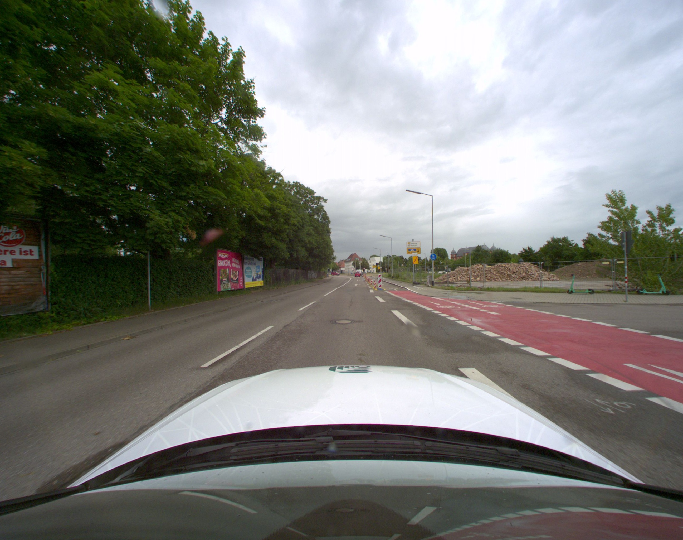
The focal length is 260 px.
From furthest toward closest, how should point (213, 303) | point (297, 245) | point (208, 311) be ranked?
point (297, 245) → point (213, 303) → point (208, 311)

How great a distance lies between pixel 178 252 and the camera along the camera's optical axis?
14.3 metres

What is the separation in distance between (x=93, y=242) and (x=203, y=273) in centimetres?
728

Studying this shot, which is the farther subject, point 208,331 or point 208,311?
point 208,311

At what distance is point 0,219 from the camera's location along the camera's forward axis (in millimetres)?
5649

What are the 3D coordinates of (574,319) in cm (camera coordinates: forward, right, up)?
(734, 655, -144)

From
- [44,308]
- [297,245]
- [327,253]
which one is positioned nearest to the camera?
[44,308]

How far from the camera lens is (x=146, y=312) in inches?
377

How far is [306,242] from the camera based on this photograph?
34.5m

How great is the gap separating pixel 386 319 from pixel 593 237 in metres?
18.5

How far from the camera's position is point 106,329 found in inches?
275

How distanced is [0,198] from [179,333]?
4.07 metres

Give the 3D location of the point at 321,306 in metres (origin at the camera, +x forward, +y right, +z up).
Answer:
(10.77, -1.04, -1.58)

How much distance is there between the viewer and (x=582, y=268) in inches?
1586

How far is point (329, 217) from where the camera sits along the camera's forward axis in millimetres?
40225

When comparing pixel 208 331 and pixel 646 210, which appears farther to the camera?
pixel 646 210

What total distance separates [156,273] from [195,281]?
107 inches

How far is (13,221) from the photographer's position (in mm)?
5959

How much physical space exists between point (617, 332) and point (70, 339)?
41.2ft

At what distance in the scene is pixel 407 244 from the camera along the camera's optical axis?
29938mm

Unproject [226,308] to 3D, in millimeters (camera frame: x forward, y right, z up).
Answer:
(11274, -5302, -1741)

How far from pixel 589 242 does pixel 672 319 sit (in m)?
13.6

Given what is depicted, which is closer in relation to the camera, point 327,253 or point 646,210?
point 646,210
